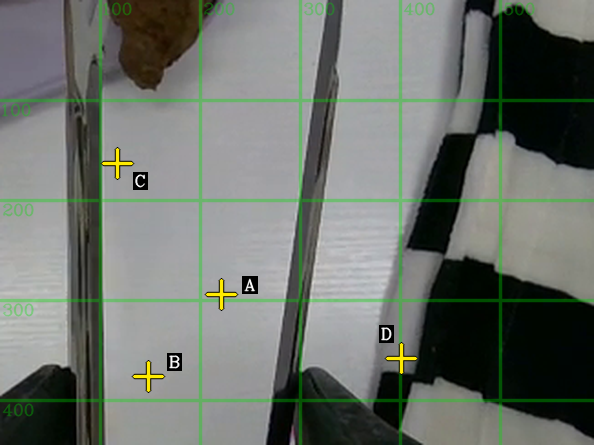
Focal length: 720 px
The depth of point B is 29.3 cm.
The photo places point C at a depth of 30.5 cm.
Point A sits 30.6 cm from the camera.
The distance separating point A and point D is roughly 8.2 cm.
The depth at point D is 30.8 cm.
